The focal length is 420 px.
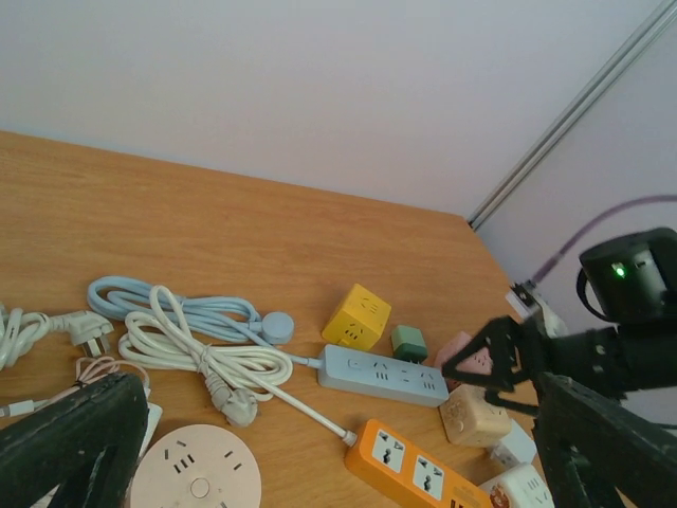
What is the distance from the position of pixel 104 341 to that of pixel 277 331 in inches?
6.66

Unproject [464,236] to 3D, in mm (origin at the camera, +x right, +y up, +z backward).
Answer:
(292, 32, -930)

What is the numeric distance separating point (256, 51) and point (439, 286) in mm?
478

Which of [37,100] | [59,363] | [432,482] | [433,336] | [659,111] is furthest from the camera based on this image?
[659,111]

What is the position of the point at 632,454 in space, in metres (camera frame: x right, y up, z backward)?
(0.045, -0.031, -0.063)

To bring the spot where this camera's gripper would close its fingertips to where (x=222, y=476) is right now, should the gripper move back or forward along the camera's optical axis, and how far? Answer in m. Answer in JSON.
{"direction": "forward", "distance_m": 0.239}

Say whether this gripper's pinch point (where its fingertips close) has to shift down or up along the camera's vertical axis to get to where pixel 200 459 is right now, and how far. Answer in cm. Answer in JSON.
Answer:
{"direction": "down", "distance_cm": 13.7}

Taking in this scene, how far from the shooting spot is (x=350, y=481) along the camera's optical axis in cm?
41.2

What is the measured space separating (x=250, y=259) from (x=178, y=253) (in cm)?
9.4

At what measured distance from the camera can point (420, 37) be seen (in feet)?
2.032

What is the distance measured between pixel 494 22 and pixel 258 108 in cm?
39.2

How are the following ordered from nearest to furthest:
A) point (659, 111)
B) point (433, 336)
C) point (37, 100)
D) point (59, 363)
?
point (59, 363) < point (37, 100) < point (433, 336) < point (659, 111)

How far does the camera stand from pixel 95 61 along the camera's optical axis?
0.499m

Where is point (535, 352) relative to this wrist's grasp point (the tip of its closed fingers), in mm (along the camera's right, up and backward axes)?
(178, -57, -271)

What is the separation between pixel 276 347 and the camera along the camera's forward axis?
484 mm

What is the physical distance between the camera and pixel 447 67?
676mm

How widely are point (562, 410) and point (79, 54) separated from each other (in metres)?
0.598

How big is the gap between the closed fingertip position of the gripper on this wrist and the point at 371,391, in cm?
41.3

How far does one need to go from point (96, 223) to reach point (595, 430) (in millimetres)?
530

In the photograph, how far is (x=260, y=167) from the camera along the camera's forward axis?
703mm

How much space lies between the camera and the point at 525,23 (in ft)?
2.174

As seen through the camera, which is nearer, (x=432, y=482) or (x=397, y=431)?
(x=432, y=482)

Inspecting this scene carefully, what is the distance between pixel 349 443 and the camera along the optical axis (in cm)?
42.7

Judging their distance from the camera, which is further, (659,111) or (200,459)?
(659,111)

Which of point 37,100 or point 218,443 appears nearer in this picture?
point 218,443

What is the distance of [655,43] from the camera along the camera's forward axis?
29.38 inches

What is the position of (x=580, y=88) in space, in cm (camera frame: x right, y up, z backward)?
(48.9, 32.4, -81.8)
